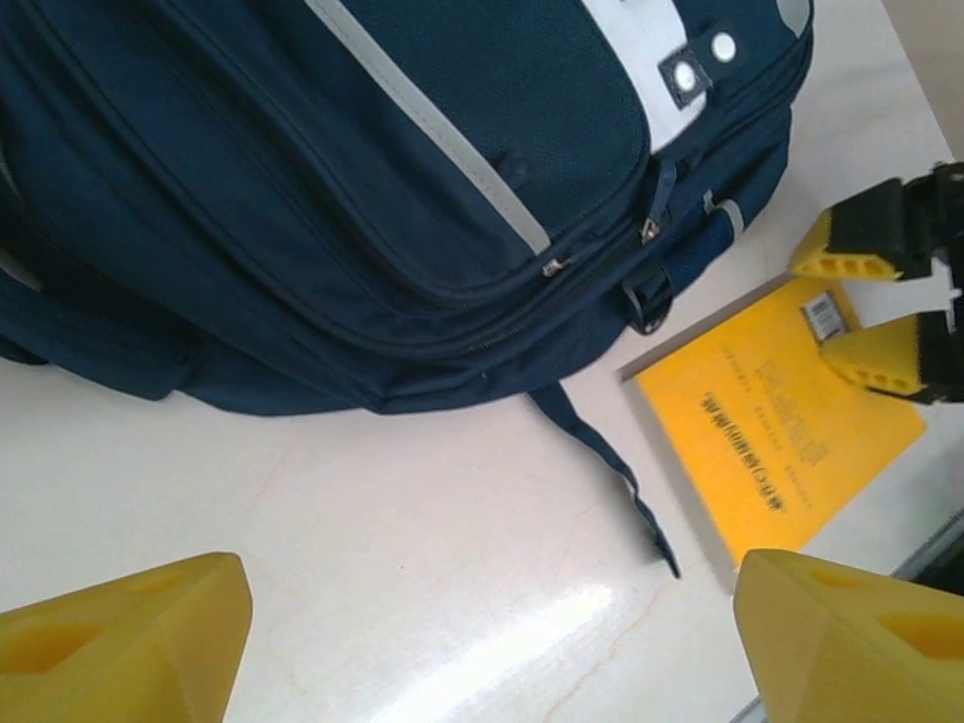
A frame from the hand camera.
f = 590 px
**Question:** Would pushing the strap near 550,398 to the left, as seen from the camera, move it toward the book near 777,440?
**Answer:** no

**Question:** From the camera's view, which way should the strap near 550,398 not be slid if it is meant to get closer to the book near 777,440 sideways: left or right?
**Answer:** left

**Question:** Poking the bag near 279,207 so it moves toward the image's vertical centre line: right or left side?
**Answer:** left

